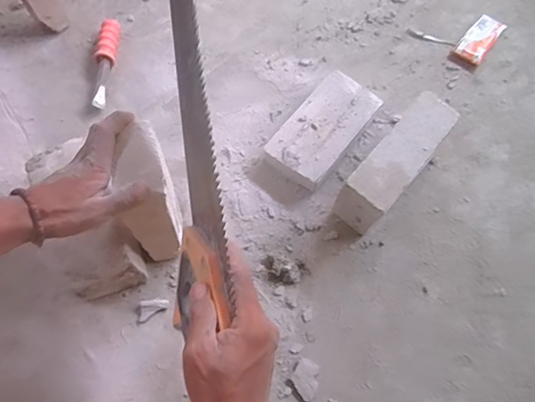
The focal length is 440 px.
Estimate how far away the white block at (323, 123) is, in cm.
69.0
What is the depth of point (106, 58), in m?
0.734
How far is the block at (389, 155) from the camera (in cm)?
62.4
